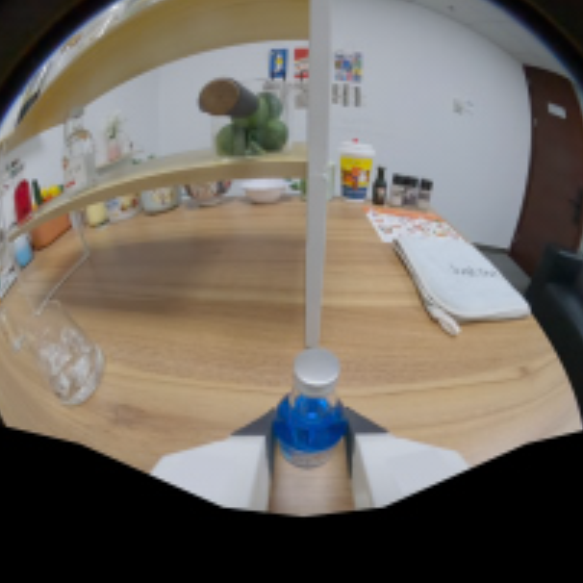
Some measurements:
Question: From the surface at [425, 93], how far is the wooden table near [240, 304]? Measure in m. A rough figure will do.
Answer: 2.18 m.

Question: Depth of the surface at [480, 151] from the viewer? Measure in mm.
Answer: 1489 mm.

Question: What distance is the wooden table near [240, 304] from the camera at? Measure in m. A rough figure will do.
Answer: 0.28 m.

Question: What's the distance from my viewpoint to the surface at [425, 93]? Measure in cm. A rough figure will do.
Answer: 128 cm.

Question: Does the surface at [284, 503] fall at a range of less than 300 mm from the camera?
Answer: Yes.

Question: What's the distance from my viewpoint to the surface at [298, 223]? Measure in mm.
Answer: 466 mm.

